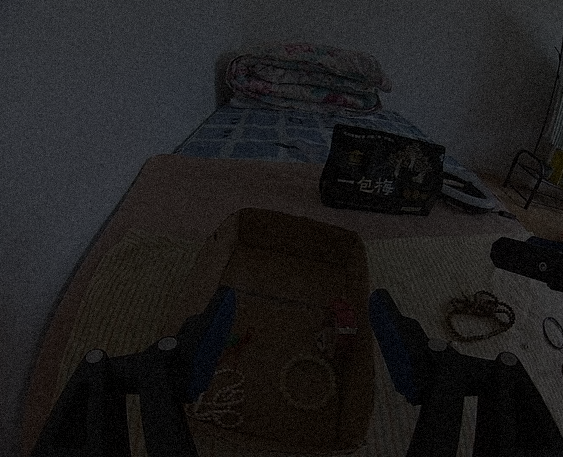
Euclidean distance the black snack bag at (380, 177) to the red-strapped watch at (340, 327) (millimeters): 320
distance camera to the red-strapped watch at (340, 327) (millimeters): 222
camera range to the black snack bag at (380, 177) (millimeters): 453
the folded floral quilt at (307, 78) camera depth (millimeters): 1015
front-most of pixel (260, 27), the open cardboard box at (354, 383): open cardboard box at (354, 383)
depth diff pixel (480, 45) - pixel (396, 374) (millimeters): 1031
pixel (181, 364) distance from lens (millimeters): 71
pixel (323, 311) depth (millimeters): 294
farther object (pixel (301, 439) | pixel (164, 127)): pixel (164, 127)
